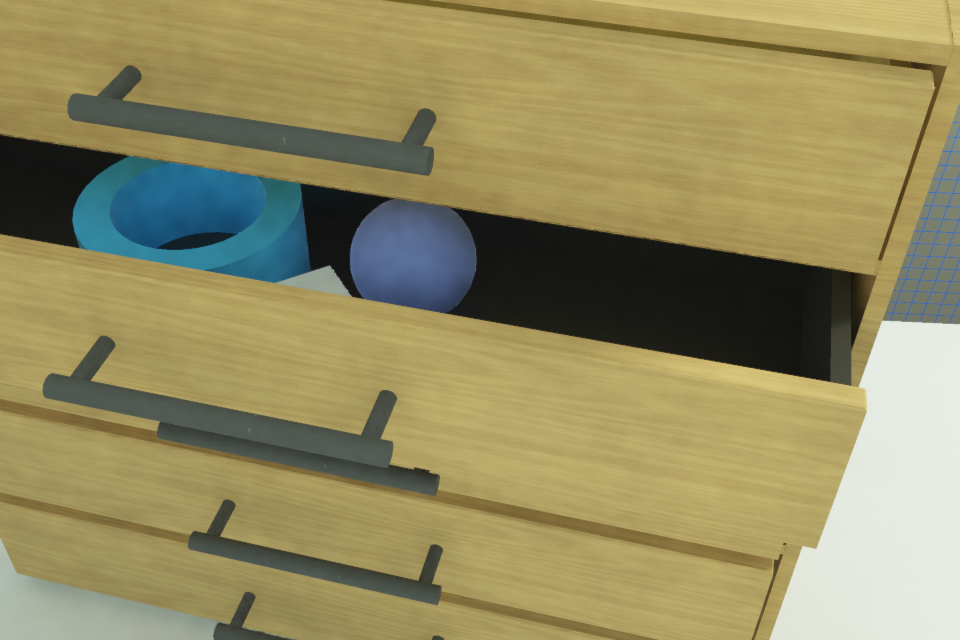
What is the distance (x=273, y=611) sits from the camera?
28.45 inches

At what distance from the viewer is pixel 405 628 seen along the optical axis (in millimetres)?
696

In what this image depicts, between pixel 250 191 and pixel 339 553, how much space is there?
0.228 metres

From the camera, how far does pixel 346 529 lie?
2.098 ft

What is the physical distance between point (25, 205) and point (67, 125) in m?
0.152

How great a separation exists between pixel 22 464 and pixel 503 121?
42.1 centimetres

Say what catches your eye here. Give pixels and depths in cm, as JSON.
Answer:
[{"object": "ball", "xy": [413, 256], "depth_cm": 50.6}]

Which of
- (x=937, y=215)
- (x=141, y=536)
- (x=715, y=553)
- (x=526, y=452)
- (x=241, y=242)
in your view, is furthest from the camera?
(x=937, y=215)

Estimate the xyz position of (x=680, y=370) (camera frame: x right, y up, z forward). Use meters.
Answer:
(0.075, -0.019, 0.408)

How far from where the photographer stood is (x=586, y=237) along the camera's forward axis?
1.892ft

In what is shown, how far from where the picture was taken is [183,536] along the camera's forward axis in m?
0.699

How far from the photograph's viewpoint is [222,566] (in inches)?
27.60

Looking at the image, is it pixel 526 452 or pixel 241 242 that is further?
pixel 241 242

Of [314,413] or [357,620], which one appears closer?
[314,413]

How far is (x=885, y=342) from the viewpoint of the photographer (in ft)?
3.217

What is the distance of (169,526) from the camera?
685mm

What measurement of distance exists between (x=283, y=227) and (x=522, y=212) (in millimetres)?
133

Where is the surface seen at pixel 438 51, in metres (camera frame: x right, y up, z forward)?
(-0.016, 0.102, 0.416)
